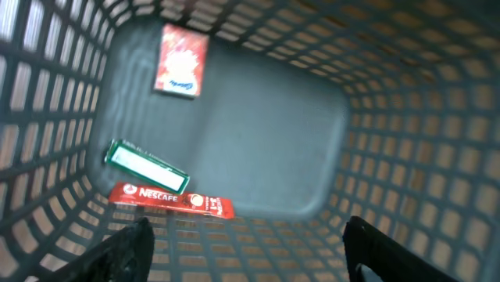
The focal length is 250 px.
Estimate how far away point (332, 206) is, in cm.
39.8
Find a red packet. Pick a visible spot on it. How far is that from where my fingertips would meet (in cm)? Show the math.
Where the fingertips would meet: at (247, 231), depth ≈ 9.5 cm
Red packet: at (144, 196), depth ≈ 30.6 cm
Forward = object depth - fingertip depth = 30.6 - 9.5 = 21.1 cm
Right of the fingertips ≈ -12.7 cm
Down from the fingertips ≈ 3.2 cm
Total distance = √(forward² + right² + down²) = √(21.1² + (-12.7)² + 3.2²) = 24.8 cm
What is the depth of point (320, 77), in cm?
37.9
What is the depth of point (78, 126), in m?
0.243
